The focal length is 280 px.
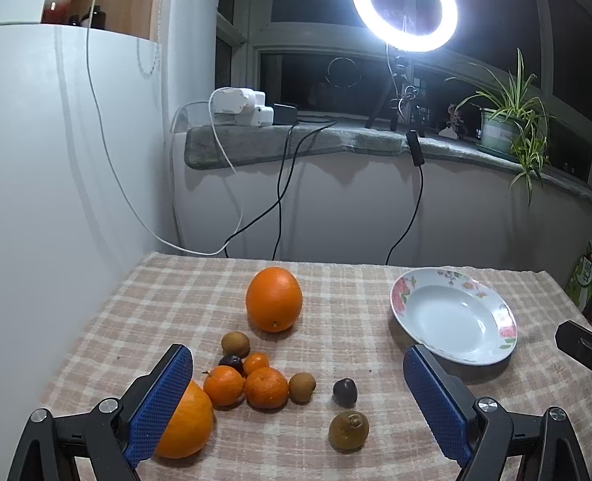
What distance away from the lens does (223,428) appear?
19.3 centimetres

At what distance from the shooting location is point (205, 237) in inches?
23.80

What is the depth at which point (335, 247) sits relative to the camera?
0.604 meters

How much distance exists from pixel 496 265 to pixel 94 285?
0.859 meters

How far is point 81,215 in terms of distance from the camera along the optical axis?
0.944 ft

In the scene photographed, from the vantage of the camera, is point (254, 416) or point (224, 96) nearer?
point (254, 416)

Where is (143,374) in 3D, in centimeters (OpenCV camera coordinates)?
(-16.0, 13.4, 23.5)

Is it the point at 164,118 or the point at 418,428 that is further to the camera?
the point at 164,118

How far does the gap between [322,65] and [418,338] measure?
1.225 meters

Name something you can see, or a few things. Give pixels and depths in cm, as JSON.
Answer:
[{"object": "checked pink-and-cream tablecloth", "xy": [304, 480], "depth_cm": 15.5}, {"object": "large round orange", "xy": [185, 426], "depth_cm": 15.4}, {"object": "dark fruit", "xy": [344, 392], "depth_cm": 21.7}]

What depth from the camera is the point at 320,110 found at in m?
1.206

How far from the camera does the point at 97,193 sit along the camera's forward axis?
32.0cm

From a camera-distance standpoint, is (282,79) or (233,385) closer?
(233,385)

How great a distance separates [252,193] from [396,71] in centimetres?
42.7

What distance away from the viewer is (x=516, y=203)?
519mm

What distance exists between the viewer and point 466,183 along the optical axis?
1.684 ft

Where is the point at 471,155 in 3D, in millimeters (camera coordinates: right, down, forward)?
(360, -187, 482)

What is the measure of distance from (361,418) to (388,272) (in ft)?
0.900
